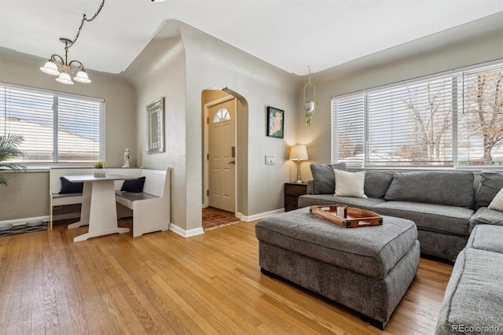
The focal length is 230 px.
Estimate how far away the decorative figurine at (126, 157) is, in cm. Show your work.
Opposite edges: (126, 148), (126, 167)
Actual size ≈ 35.9 cm
Size in the image = 167 - 148 = 19 px
Depth = focal length × actual size / size in the image = 230 × 35.9 / 19 = 434.6 cm
